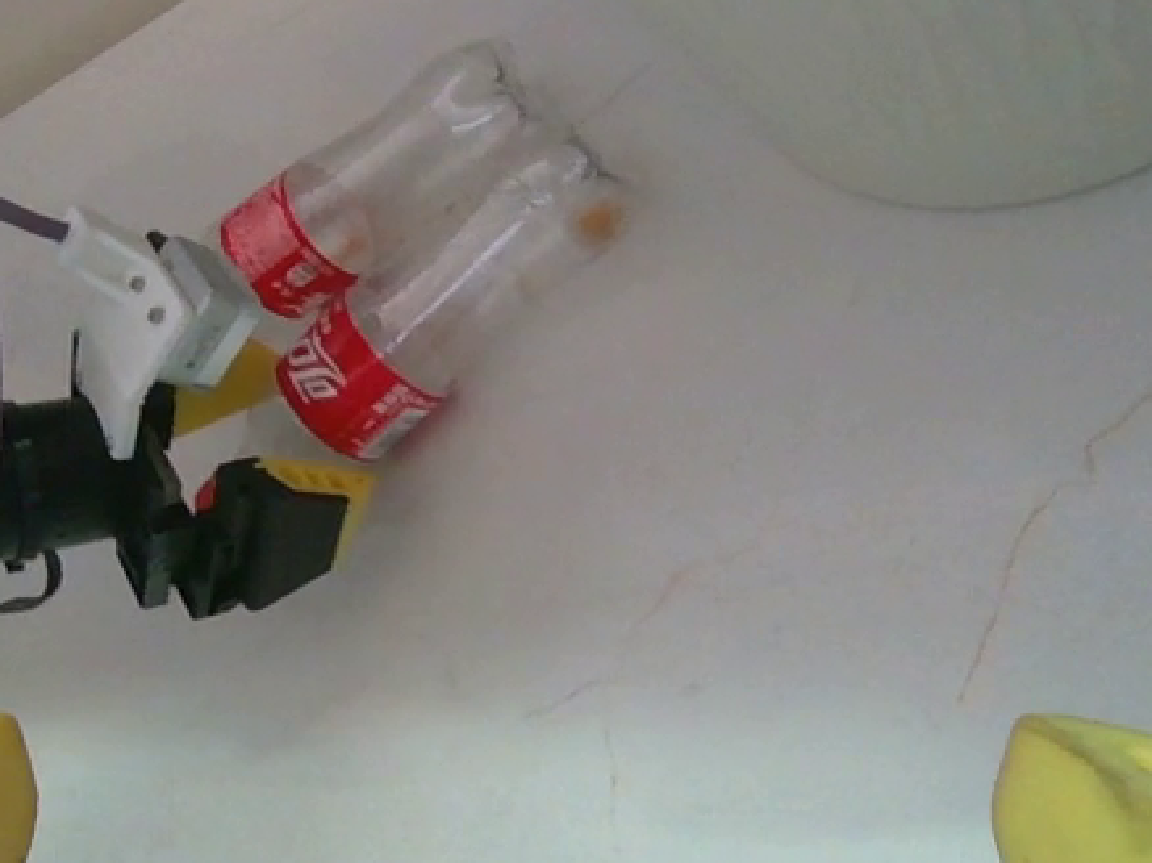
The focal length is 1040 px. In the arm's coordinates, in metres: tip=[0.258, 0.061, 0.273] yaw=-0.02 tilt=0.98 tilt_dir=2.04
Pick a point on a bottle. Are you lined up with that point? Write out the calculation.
Bottle: pixel (385, 185)
Where the gripper would land, going straight down: (1024, 780)
Offset right in the picture ≈ -0.217 m
Offset up in the picture ≈ 0.250 m
Picture right, in the arm's axes = (cos(yaw), sin(yaw)) = (cos(-0.02), sin(-0.02)) = (1.000, -0.020)
Picture up, in the arm's axes = (-sin(yaw), cos(yaw)) = (0.020, 1.000)
Move = offset right × picture right + offset up × picture up = -0.217 × (1.000, -0.020) + 0.250 × (0.020, 1.000) = (-0.212, 0.254) m
Goal = tip + move = (0.258, 0.061) + (-0.212, 0.254) = (0.046, 0.315) m
Distance to move = √((-0.212)² + 0.254²) = 0.331 m
Lined up (within 0.02 m)? 0.331 ≥ 0.02, so no
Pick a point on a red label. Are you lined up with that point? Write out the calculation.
Red label: pixel (356, 403)
Where the gripper would land, going straight down: (1024, 780)
Offset right in the picture ≈ -0.227 m
Offset up in the picture ≈ 0.147 m
Picture right, in the arm's axes = (cos(yaw), sin(yaw)) = (cos(-0.02), sin(-0.02)) = (1.000, -0.020)
Picture up, in the arm's axes = (-sin(yaw), cos(yaw)) = (0.020, 1.000)
Move = offset right × picture right + offset up × picture up = -0.227 × (1.000, -0.020) + 0.147 × (0.020, 1.000) = (-0.224, 0.152) m
Goal = tip + move = (0.258, 0.061) + (-0.224, 0.152) = (0.034, 0.213) m
Distance to move = √((-0.224)² + 0.152²) = 0.271 m
Lined up (within 0.02 m)? 0.271 ≥ 0.02, so no
